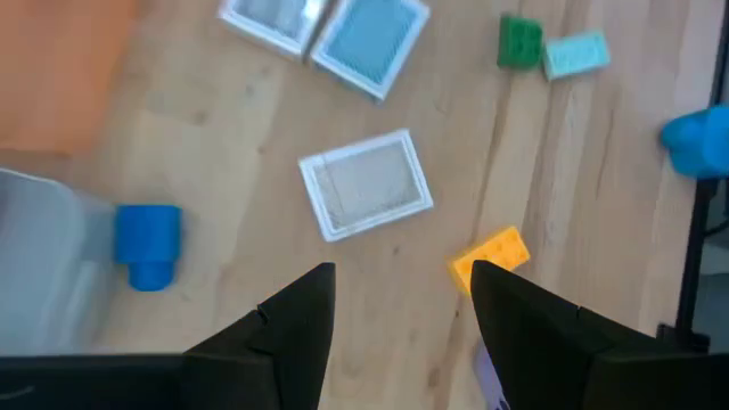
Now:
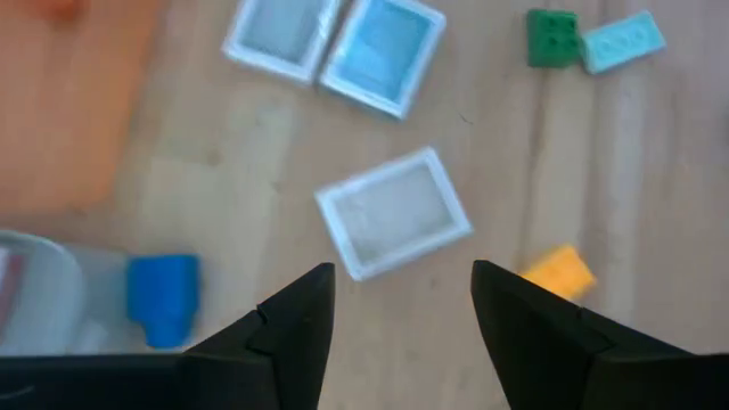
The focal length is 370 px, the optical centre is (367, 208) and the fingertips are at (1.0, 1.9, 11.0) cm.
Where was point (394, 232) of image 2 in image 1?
[365, 201]
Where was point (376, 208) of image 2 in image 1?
[352, 179]
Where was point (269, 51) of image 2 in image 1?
[263, 21]
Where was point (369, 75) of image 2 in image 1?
[356, 56]
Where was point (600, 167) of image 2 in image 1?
[547, 163]
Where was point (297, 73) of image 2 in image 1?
[289, 45]
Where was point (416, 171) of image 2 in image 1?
[390, 149]
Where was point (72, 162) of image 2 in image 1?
[62, 108]
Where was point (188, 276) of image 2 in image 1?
[173, 226]
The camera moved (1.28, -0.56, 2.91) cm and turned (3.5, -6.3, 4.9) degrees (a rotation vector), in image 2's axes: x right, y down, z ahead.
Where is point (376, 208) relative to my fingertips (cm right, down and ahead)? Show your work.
In image 1: (352, 179)
Lens distortion: small
Without the rotation = (352, 179) rotated by (-3.5, 6.3, -4.9) degrees = (391, 201)
Disparity in x = 391 − 376 = 15 px
Pixels from centre = 391 − 367 = 24 px
Depth = (focal length × move right − pixels from centre × move ahead) ÷ disparity = (370 × 1.28 − 24 × 2.91) ÷ 15 = (473.6 − 69.84) ÷ 15 = 403.76 ÷ 15 = 26.9 cm
Right of the camera = (x − centre x) × depth ÷ focal length = (376 − 367) × 26.9 ÷ 370 = 0.7 cm
Down from the camera = (y − centre y) × depth ÷ focal length = (208 − 208) × 26.9 ÷ 370 = 0.0 cm
From the fingertips = (right, down, depth) − fingertips = (0.7, 0.0, 26.9) − (1.0, 1.9, 11.0) = (-0.3, -1.9, 15.9) cm
Would closing now pinch that exact spot? no
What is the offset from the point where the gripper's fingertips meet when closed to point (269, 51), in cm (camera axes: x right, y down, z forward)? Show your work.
In image 1: (263, 21)
Lens distortion: small
Without the rotation = (263, 21) rotated by (-3.5, 6.3, -4.9) degrees = (294, 60)
Disparity in x = 294 − 269 = 25 px
Pixels from centre = 294 − 367 = -73 px
Depth = (focal length × move right − pixels from centre × move ahead) ÷ disparity = (370 × 1.28 − (-73) × 2.91) ÷ 25 = (473.6 − (-212.43)) ÷ 25 = 686.03 ÷ 25 = 27.4 cm
Right of the camera = (x − centre x) × depth ÷ focal length = (269 − 367) × 27.4 ÷ 370 = -7.3 cm
Down from the camera = (y − centre y) × depth ÷ focal length = (51 − 208) × 27.4 ÷ 370 = -11.6 cm
From the fingertips = (right, down, depth) − fingertips = (-7.3, -11.6, 27.4) − (1.0, 1.9, 11.0) = (-8.3, -13.5, 16.4) cm
Would closing now pinch that exact spot? no
